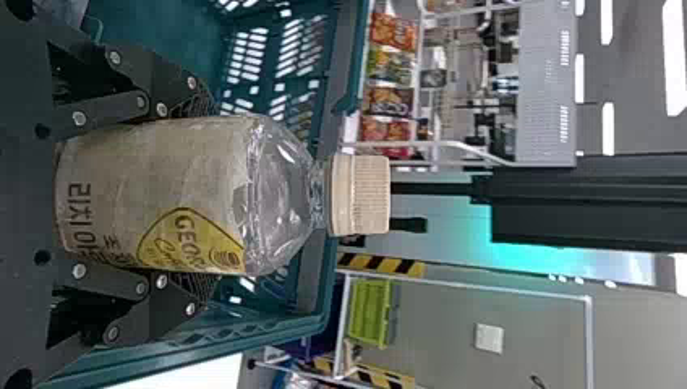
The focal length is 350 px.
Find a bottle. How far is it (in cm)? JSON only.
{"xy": [201, 195], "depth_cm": 12.0}
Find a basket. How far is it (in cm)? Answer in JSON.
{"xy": [256, 44], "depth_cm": 52.9}
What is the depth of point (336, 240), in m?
0.411
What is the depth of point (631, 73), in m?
4.134
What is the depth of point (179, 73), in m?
0.153
